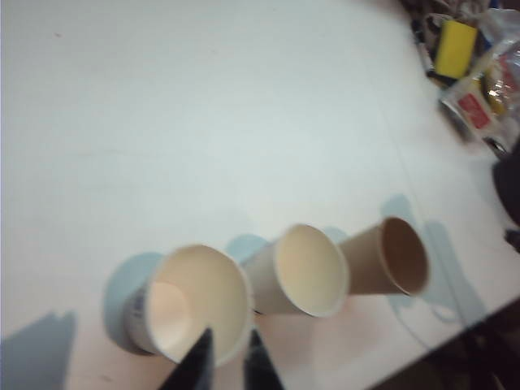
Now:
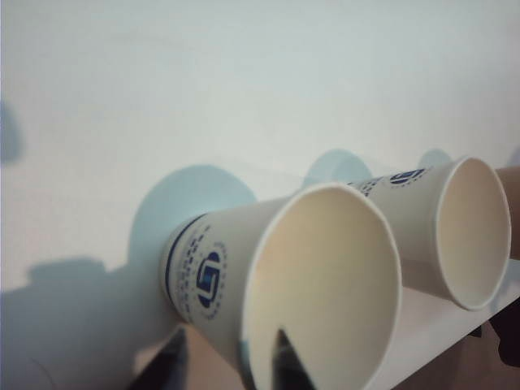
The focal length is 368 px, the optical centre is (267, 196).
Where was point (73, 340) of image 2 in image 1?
[67, 364]
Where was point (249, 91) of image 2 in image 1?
[175, 207]
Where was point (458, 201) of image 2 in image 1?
[313, 254]
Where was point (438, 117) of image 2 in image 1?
[325, 205]
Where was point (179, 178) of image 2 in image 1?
[132, 262]
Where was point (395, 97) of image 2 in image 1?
[286, 197]
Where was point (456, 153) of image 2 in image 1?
[347, 228]
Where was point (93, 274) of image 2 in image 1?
[79, 323]
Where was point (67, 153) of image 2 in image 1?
[64, 254]
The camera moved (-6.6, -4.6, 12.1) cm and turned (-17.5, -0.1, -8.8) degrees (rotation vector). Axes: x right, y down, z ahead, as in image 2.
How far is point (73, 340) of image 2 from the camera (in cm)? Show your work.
Same point in image 1: (67, 364)
Lens distortion: small
Corrected for the turn = (67, 364) rotated by (17.5, 0.1, 8.8) degrees = (69, 213)
Shift in y = 213 - 340 = -127 px
Pixels from centre = 213 - 196 = 17 px
Depth = (focal length · move down - pixels from centre · move ahead) / shift = (368 · (-4.6) - 17 · 12.1) / (-127) = (-1692.8 - 205.7) / (-127) = -1898.5 / (-127) = 14.9 cm
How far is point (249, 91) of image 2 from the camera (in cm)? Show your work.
Same point in image 1: (175, 207)
Lens distortion: small
Corrected for the turn = (175, 207) rotated by (17.5, 0.1, 8.8) degrees = (180, 77)
Shift in x = 180 - 249 = -69 px
Pixels from centre = 180 - 267 = -87 px
Depth = (focal length · move right - pixels from centre · move ahead) / shift = (368 · (-6.6) - (-87) · 12.1) / (-69) = (-2428.8 - (-1052.7)) / (-69) = -1376.1 / (-69) = 19.9 cm
